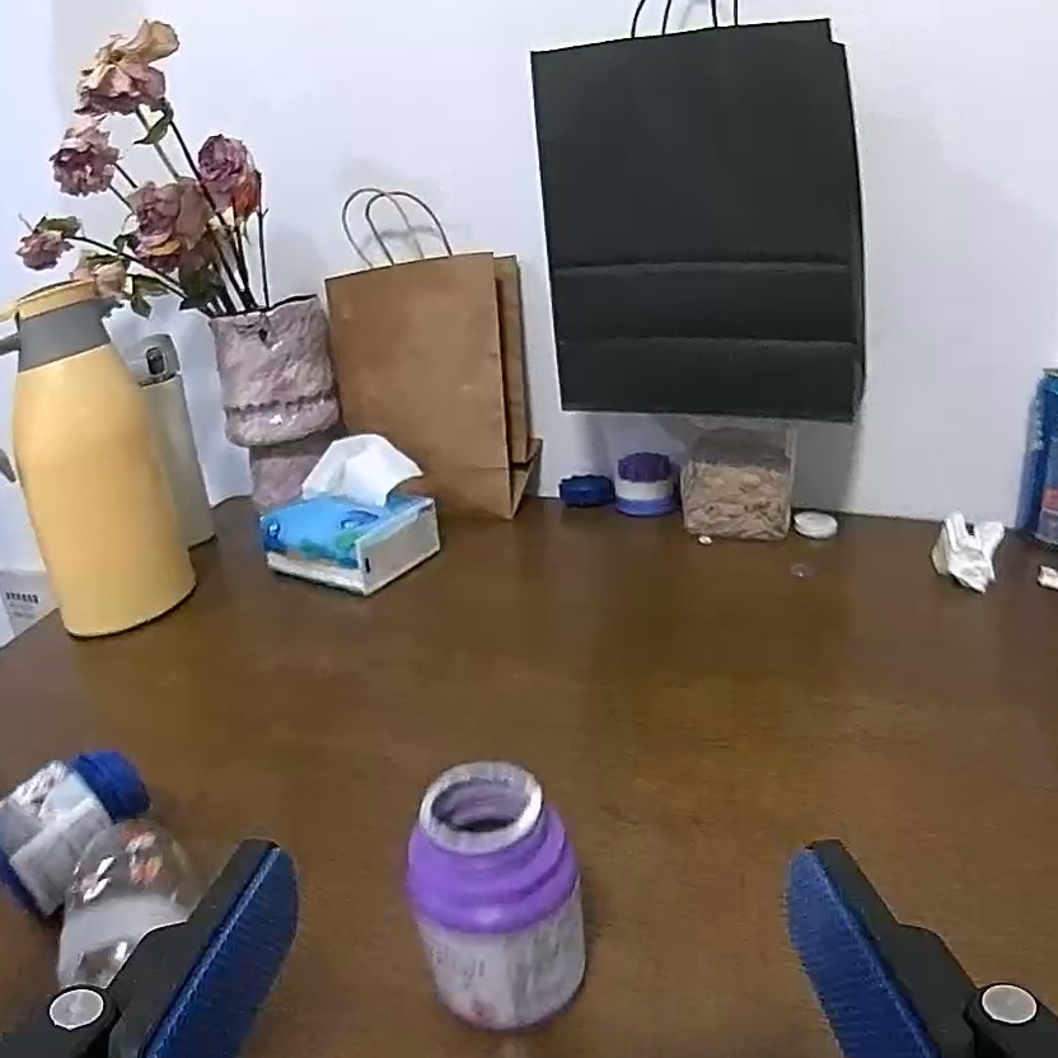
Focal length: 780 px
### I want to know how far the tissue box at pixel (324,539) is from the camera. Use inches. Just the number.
25.0

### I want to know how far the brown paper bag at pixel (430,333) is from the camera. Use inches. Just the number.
28.3

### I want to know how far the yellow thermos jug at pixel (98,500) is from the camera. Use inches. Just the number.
22.7

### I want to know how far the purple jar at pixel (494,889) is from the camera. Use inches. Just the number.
9.9

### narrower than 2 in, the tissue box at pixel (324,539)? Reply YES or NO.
NO.

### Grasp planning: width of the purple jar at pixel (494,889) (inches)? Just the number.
2.4

